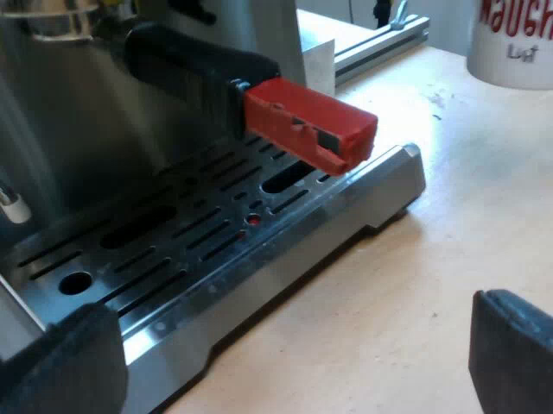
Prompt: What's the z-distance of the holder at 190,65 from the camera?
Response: ~199 mm

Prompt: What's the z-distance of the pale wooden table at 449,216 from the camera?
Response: ~435 mm

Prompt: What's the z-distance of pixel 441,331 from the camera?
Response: ~342 mm

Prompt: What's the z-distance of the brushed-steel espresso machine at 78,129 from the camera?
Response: ~335 mm

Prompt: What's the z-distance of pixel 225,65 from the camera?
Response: ~193 mm

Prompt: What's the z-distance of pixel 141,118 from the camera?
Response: ~368 mm

